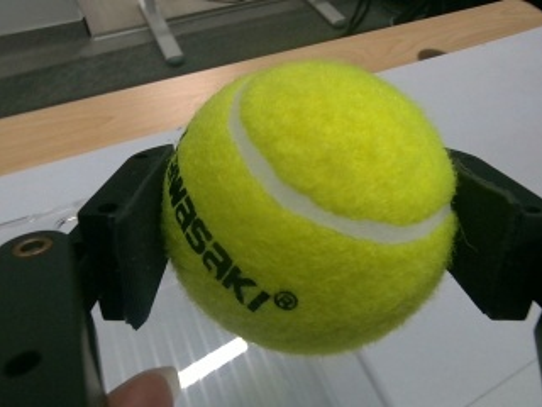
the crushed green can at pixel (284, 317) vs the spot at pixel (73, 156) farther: No crushed green can in this image.
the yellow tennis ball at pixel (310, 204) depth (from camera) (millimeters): 69
